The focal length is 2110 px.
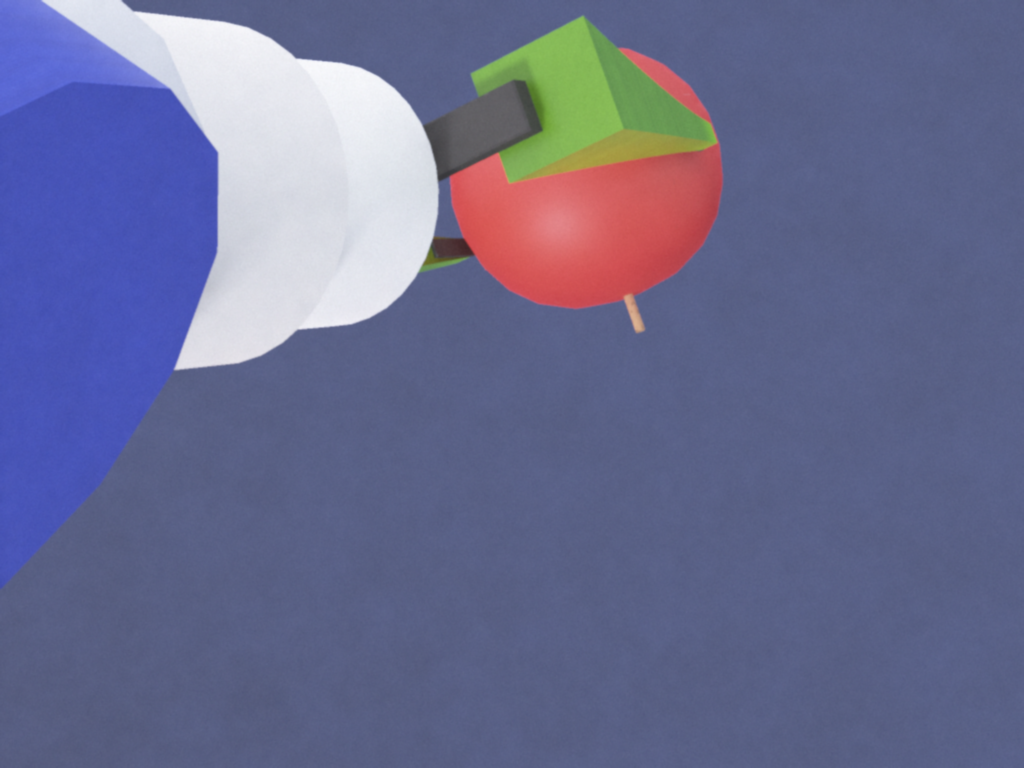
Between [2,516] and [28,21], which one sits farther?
[2,516]

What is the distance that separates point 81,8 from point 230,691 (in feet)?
4.035

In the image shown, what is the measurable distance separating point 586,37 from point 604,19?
4.593ft

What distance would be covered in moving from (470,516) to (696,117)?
1094mm

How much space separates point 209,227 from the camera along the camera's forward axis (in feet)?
1.082

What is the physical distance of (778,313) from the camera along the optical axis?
1.676 meters

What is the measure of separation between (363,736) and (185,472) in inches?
10.04

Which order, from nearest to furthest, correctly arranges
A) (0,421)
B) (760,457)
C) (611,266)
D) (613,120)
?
(0,421) → (613,120) → (611,266) → (760,457)

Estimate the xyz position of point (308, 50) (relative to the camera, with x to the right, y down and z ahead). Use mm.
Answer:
(-174, -285, 1800)

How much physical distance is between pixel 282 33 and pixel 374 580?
51.3 centimetres

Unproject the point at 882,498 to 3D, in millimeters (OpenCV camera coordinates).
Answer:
(281, 87, 1601)

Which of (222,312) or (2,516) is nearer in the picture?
(2,516)

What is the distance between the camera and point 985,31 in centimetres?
179.9

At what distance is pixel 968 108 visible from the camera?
1.763 meters

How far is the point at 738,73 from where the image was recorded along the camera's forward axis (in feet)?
5.849

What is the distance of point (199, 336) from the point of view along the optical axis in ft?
1.262

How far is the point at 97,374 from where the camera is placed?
0.327 metres

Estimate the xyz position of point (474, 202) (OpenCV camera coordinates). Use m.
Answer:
(-0.010, -0.047, 0.542)

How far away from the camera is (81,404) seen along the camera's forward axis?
1.077ft

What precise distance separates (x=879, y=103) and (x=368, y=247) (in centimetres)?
140.0

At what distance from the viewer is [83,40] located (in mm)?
296

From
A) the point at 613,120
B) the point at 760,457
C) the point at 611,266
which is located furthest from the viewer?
the point at 760,457
